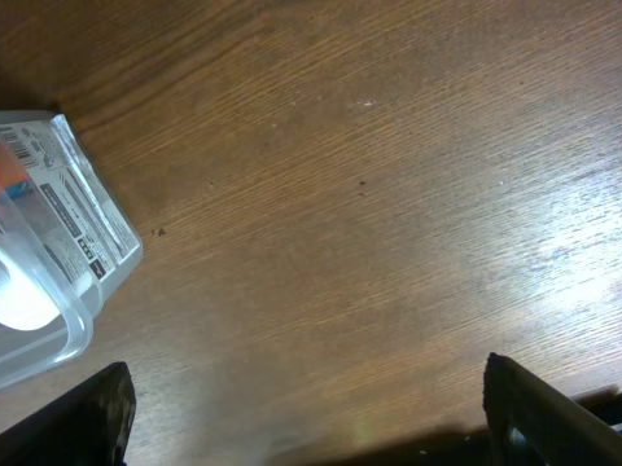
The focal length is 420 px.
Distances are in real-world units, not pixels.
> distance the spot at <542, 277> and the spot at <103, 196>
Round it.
0.28 m
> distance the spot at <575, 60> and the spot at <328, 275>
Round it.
0.19 m
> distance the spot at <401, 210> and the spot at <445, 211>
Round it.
0.03 m
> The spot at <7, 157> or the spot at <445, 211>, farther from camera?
The spot at <445, 211>
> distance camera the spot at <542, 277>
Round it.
0.27 m
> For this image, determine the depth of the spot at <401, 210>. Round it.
0.26 m
